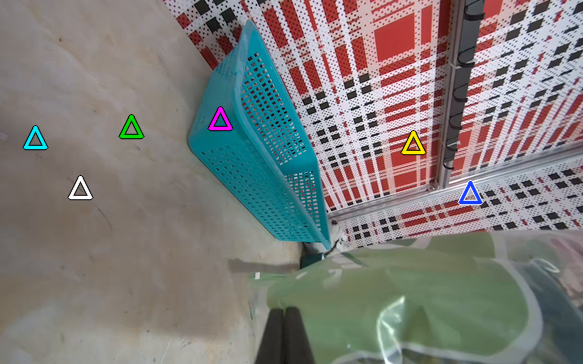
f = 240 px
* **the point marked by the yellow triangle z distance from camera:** 705 mm.
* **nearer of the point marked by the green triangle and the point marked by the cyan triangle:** The point marked by the cyan triangle.
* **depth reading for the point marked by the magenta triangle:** 273 mm.
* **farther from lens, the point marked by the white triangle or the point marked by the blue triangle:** The point marked by the blue triangle.
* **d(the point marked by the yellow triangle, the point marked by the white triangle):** 746 mm.
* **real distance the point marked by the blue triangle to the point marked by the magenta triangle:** 899 mm.
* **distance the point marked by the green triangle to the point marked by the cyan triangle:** 85 mm.
